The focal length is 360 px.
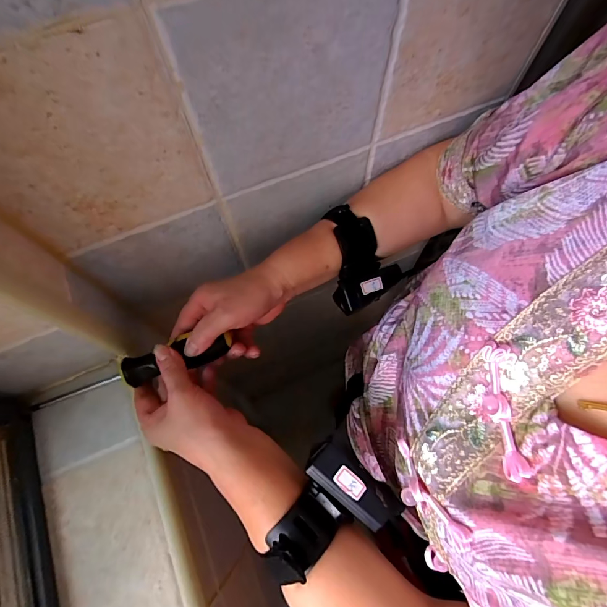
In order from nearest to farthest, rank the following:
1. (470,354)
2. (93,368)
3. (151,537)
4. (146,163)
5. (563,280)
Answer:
(563,280)
(470,354)
(146,163)
(151,537)
(93,368)

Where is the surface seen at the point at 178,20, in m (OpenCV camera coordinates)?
(-0.065, -0.146, 0.187)

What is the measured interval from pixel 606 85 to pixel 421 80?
0.448 feet

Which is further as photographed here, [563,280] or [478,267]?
[478,267]

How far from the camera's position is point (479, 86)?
32.6 cm

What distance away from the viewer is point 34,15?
0.161 meters

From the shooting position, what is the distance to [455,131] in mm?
373

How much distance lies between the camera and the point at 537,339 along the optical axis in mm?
193

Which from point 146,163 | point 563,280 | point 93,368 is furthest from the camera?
point 93,368

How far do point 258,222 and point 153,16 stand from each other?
0.659 feet

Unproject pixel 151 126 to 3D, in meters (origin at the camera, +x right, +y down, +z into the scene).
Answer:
(-0.097, -0.113, 0.230)

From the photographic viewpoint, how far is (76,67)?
186 mm

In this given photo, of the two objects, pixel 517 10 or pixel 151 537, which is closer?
pixel 517 10

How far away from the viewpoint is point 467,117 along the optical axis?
0.359 metres

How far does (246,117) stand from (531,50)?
0.848ft

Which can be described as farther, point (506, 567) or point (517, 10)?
point (517, 10)

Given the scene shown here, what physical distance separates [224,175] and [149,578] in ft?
1.107

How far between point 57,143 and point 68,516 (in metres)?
0.306

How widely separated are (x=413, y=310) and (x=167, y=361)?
210 millimetres

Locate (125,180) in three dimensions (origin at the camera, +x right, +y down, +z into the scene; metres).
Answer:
(-0.127, -0.088, 0.257)

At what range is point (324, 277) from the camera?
35.5 centimetres

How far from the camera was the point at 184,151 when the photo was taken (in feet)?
0.842

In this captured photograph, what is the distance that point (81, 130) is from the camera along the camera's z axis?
0.213 m
